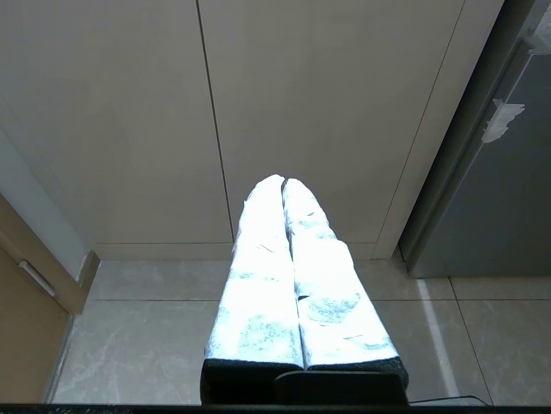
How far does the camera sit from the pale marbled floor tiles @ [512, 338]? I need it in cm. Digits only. 113.7
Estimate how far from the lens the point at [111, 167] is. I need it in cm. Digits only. 96.0
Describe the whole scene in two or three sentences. Two pale, padded-looking gripper fingers reach forward from the bottom of the view over a tiled floor. Behind them are large, flat beige panels with thin seams. A brown panel stands at the left edge, and a grey one with a torn whitish patch on it is at the right.
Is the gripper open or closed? The gripper is closed, with its two fingers side by side.
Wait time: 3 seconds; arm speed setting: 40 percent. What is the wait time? 3 seconds
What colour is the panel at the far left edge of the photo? Brown
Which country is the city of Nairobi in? Nairobi is in Kenya.
